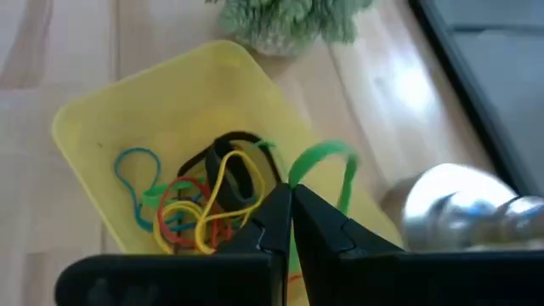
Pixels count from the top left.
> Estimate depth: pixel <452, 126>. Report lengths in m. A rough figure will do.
approximately 0.30 m
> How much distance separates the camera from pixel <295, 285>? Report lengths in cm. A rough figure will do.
approximately 19 cm
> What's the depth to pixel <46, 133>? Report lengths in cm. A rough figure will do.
approximately 21 cm
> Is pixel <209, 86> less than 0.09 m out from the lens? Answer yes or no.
no
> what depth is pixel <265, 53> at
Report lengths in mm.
approximately 259 mm
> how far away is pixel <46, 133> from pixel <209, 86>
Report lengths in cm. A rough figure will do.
approximately 13 cm
